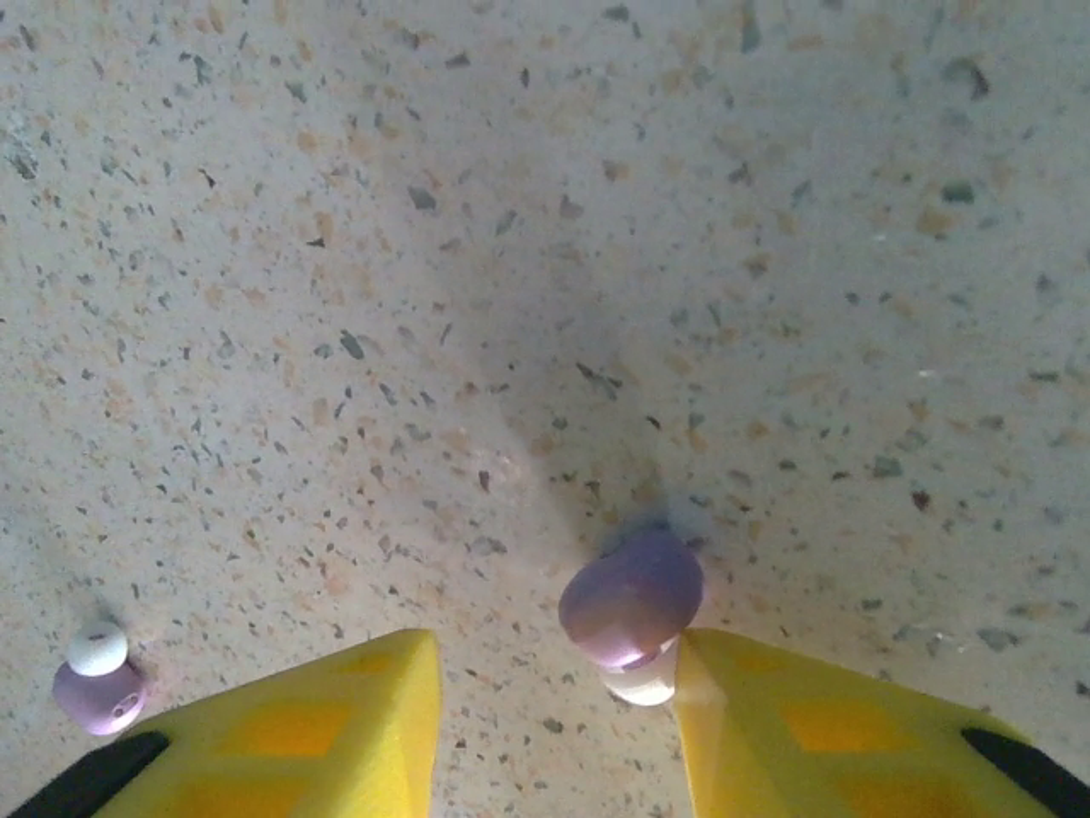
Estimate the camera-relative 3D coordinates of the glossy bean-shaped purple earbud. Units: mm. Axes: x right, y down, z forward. [11, 24, 91]
